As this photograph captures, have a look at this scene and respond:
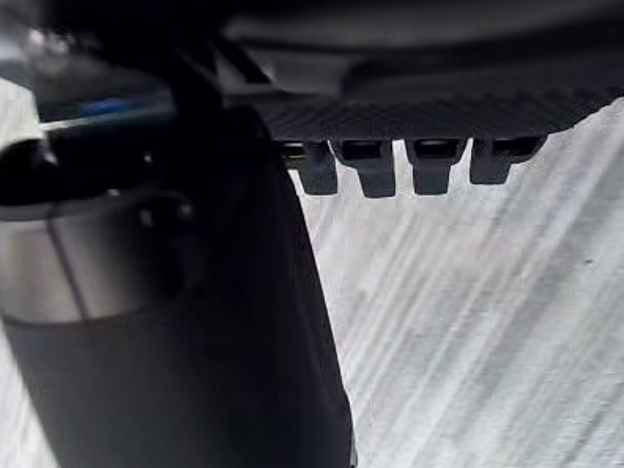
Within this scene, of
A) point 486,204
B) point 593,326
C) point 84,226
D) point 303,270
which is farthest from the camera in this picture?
point 486,204

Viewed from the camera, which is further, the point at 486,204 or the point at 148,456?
the point at 486,204

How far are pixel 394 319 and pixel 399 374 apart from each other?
80 millimetres

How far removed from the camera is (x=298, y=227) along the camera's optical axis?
7.1 centimetres

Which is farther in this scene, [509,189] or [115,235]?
[509,189]

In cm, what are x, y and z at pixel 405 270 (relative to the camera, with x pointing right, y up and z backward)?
(13.6, -5.3, -67.1)

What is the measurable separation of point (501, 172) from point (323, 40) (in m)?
0.128

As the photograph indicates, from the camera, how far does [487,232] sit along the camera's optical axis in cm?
59.5

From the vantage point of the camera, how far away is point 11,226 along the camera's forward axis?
0.044 metres

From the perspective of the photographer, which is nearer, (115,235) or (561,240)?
(115,235)

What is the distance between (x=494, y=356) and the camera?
0.578m

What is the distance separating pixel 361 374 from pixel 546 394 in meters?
0.273

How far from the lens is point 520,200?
22.45 inches

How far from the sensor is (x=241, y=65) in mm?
51

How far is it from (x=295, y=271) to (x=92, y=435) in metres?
0.027

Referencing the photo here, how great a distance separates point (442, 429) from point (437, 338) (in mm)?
125

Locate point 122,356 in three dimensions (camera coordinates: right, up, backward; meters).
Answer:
(-0.017, -0.011, -0.045)

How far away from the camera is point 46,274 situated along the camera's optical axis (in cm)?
4.4

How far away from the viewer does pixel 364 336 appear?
2.329 ft

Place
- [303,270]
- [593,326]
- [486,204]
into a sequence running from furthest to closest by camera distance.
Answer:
[486,204], [593,326], [303,270]

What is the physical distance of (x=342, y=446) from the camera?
6.4cm

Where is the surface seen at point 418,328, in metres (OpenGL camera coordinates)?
(0.151, -0.135, -0.651)

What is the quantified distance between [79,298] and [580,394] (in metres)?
0.601
